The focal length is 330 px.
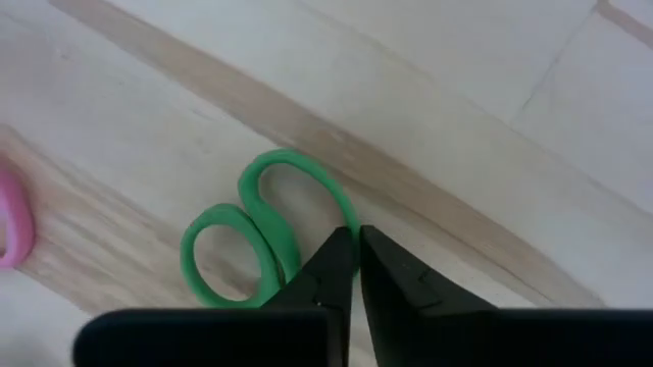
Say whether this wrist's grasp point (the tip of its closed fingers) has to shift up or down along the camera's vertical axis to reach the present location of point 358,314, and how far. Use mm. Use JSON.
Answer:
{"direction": "down", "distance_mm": 24}

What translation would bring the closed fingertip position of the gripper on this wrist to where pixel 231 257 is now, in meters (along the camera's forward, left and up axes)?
(0.004, 0.044, -0.005)

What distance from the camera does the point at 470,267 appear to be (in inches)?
4.22

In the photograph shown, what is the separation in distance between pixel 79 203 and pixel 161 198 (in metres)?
0.03

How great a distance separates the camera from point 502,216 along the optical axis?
0.342 feet

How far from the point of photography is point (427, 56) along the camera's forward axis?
100mm

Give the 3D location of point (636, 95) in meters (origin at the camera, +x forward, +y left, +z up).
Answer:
(0.096, -0.091, 0.027)

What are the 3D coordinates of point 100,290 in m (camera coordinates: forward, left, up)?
(0.120, 0.084, -0.038)

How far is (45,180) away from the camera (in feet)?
0.38

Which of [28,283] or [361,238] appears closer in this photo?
[361,238]

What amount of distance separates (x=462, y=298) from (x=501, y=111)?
0.07m

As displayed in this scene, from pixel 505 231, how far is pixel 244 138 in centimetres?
8.9

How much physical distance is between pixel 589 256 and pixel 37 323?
19.7cm

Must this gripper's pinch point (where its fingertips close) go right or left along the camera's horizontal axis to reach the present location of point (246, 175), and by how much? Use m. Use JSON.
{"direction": "left", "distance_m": 0.036}

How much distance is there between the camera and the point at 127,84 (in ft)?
0.36

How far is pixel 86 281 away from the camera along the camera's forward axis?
0.395 ft

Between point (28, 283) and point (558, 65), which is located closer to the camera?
point (558, 65)

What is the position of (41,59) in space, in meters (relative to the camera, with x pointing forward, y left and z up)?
(0.111, 0.098, 0.043)

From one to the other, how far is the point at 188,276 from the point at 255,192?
0.04m

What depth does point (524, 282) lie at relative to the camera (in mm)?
106

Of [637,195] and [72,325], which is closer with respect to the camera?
[637,195]

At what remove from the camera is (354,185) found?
10.7 cm

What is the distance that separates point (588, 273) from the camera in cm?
10.4

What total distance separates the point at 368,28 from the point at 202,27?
0.05 m

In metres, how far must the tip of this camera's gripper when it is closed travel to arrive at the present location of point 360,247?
0.01
